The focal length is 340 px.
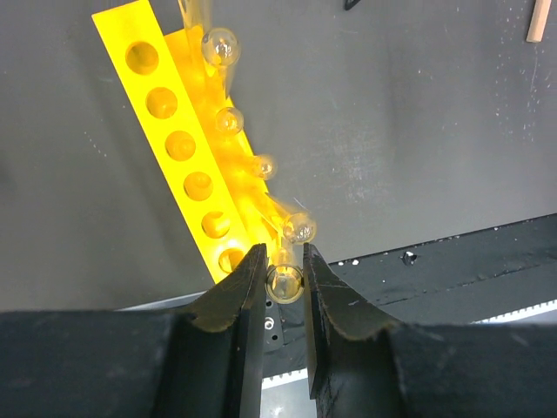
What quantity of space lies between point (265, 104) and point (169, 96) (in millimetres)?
119

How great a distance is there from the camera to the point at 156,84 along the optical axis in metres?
0.24

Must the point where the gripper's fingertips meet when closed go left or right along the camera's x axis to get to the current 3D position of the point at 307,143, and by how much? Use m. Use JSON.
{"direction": "right", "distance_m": 0.025}

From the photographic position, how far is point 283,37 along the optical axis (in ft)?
1.10

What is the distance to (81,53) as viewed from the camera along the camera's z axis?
302 millimetres

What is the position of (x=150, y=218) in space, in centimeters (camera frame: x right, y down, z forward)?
(-13.1, 0.9, 33.6)

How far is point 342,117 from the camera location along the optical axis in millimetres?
357

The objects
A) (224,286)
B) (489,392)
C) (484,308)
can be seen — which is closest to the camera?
(489,392)

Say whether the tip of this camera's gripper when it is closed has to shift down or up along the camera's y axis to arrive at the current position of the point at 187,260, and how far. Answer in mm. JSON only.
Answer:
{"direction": "down", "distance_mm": 33}

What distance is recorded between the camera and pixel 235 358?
53mm

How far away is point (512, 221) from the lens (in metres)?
0.42

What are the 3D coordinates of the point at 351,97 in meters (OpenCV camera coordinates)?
(0.072, -0.117, 0.356)

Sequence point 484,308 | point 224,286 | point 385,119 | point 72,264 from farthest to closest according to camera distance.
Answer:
point 484,308 > point 385,119 > point 72,264 > point 224,286

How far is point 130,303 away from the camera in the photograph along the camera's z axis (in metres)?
0.34

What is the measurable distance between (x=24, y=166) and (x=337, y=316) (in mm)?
347

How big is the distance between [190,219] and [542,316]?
0.48 m

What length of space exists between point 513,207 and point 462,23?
0.22 m

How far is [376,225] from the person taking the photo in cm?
38.3

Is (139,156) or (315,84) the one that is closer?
(139,156)

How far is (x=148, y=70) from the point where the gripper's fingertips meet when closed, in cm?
17.4

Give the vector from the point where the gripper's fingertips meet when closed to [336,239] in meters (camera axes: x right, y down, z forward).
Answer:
(0.058, 0.013, 0.227)

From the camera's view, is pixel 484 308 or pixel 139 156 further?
pixel 484 308

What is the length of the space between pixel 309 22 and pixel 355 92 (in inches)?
3.29

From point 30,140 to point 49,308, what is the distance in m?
0.16

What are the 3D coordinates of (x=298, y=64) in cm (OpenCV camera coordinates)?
(1.6, -14.5, 34.1)

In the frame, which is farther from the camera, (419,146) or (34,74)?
(419,146)

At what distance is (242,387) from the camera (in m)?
0.06
